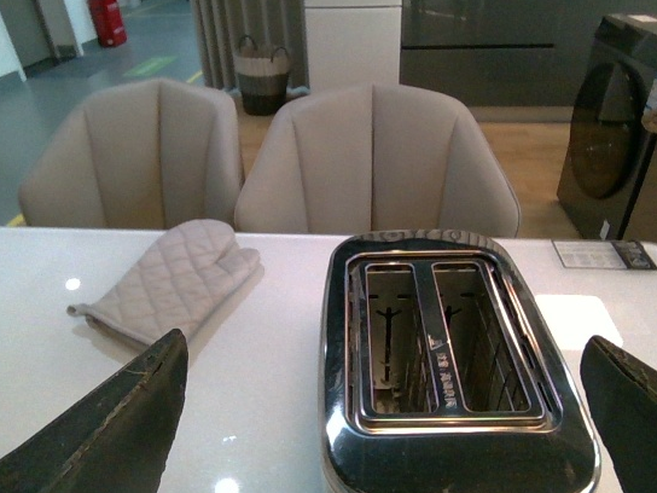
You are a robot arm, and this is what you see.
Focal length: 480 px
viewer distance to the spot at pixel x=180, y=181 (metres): 0.983
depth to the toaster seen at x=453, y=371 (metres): 0.293
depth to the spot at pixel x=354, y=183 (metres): 0.917
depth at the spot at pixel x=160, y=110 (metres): 0.969
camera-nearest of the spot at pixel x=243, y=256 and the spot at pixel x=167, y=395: spot at pixel x=167, y=395
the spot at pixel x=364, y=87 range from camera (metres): 0.914
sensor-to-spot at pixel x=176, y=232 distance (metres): 0.747
